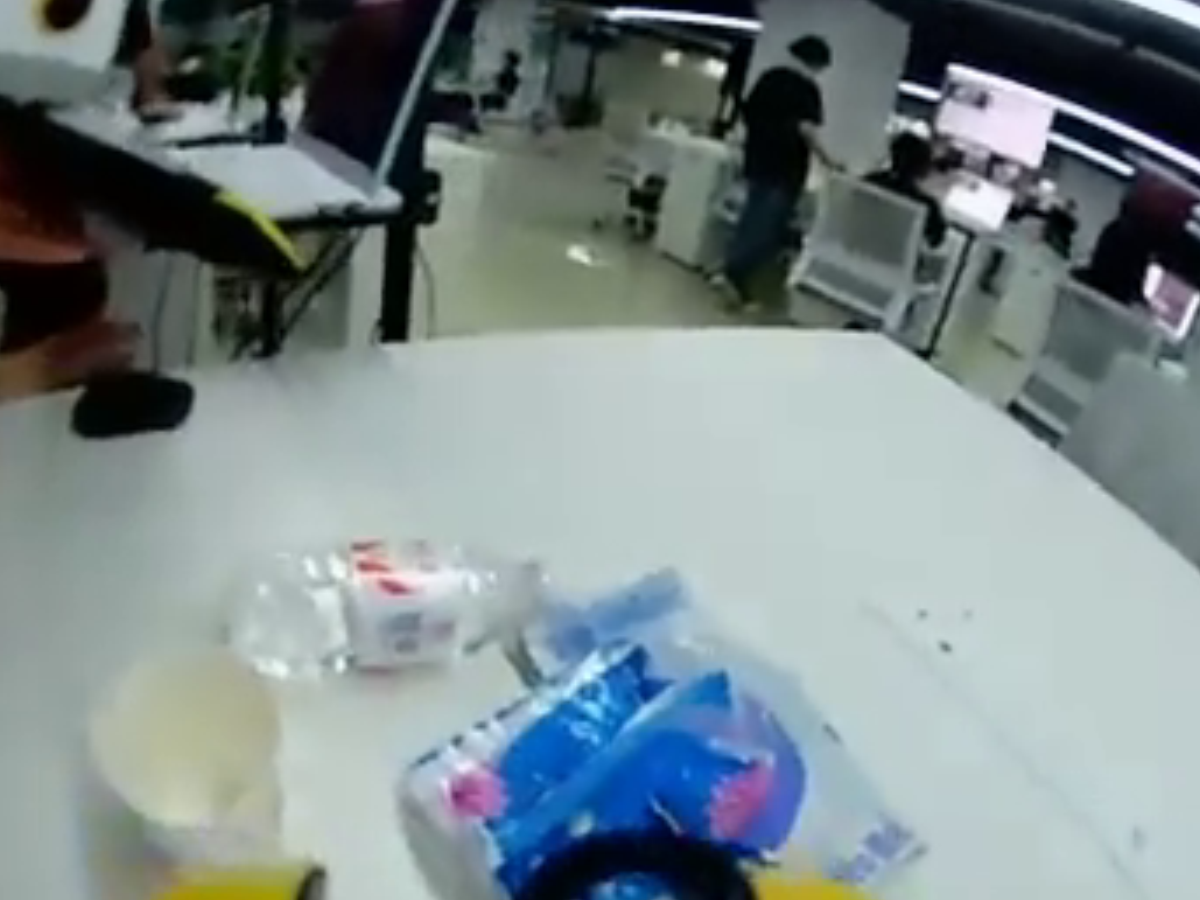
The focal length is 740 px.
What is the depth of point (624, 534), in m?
0.486
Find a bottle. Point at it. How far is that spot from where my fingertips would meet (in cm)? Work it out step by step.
Where the fingertips would meet: pixel (578, 857), depth ≈ 12.8 cm
Bottle: pixel (372, 604), depth ≈ 32.7 cm
Ahead = object depth - fingertip depth = 32.7 - 12.8 = 19.9 cm
Right of the fingertips ≈ -7.7 cm
Down from the fingertips ≈ -3.4 cm
Total distance = √(ahead² + right² + down²) = √(19.9² + (-7.7)² + (-3.4)²) = 21.6 cm
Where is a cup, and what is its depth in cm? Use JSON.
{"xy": [187, 733], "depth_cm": 23.7}
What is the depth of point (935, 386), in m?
0.884
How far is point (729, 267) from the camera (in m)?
3.403
